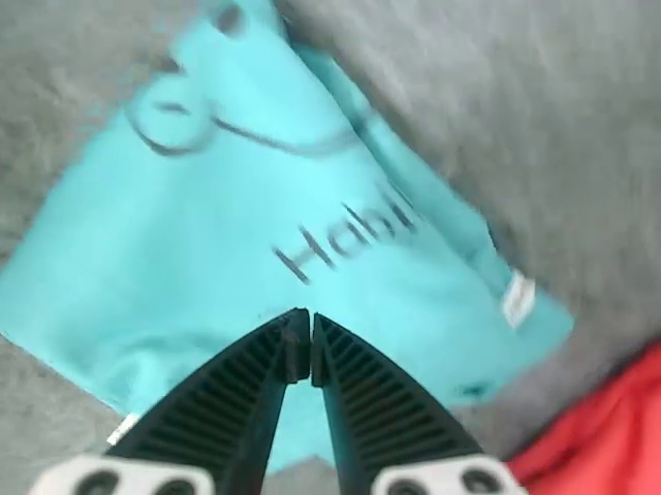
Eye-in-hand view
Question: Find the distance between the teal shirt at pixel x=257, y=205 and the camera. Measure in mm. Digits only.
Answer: 179

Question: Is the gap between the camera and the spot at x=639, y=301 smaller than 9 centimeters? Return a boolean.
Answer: false

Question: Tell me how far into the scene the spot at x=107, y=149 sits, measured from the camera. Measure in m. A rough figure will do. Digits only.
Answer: 0.17

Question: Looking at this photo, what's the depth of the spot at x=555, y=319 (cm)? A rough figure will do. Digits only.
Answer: 20

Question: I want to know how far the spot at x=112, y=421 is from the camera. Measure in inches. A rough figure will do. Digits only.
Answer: 9

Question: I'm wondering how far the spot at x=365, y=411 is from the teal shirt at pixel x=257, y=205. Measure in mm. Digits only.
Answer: 105

